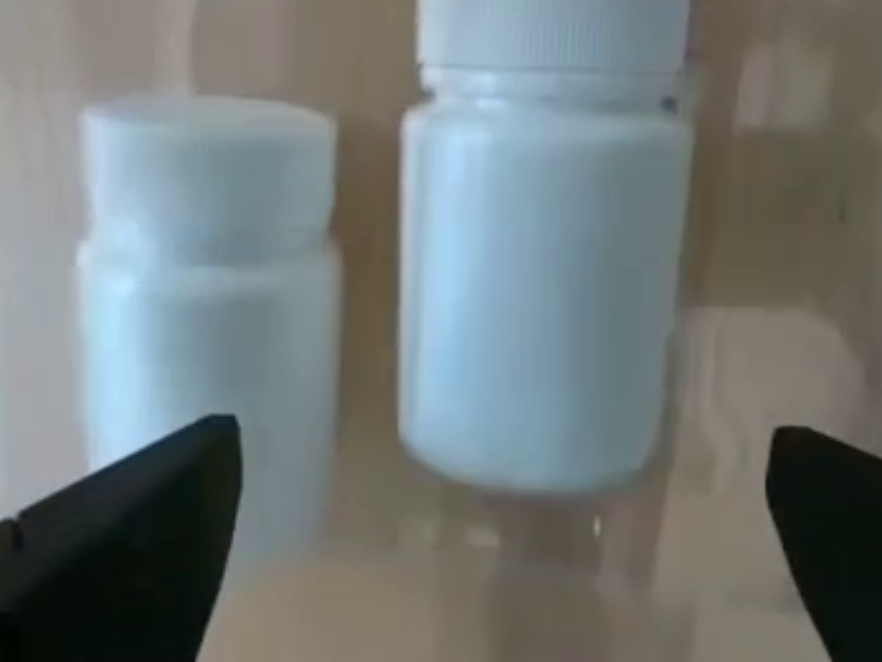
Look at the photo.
Q: I want to know the distance between the gripper fingertips and the bottle at (548, 138). Tell me briefly.
A: 1.7 in away.
Q: I need to know whether the white cap at (530, 8) is less than 4.3 in from the hand's fingertips. (yes/no)
A: yes
